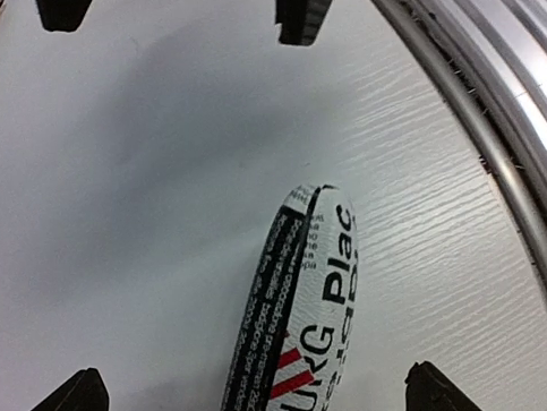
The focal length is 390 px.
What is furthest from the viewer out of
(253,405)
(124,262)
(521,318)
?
(124,262)

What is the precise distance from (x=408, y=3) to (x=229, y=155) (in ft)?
0.468

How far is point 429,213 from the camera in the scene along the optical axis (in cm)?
17.4

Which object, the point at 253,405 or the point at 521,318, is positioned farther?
the point at 521,318

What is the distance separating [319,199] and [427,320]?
3.42 inches

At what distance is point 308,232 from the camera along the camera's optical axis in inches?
4.60

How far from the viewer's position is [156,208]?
0.199 meters

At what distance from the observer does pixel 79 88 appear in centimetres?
23.4

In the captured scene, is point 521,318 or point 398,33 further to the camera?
point 398,33

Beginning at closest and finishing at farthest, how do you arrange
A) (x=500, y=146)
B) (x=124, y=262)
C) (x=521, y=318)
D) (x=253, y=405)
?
(x=253, y=405) < (x=521, y=318) < (x=500, y=146) < (x=124, y=262)

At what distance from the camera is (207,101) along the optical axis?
210 millimetres

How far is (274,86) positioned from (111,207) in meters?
0.114

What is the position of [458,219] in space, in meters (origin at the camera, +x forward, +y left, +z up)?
(0.170, -0.088, -0.007)

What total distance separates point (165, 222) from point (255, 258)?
0.170 ft

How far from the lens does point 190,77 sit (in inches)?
8.55

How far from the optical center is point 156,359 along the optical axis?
0.584 ft

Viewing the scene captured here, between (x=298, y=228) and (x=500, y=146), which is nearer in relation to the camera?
(x=298, y=228)

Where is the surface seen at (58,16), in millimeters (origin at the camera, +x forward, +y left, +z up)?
(113, 77, 69)

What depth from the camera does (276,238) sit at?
121 mm

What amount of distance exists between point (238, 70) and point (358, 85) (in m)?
0.069

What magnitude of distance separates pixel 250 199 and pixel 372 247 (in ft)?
0.207

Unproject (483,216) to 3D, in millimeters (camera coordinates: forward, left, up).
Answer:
(168, -101, -6)

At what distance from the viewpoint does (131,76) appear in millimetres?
227
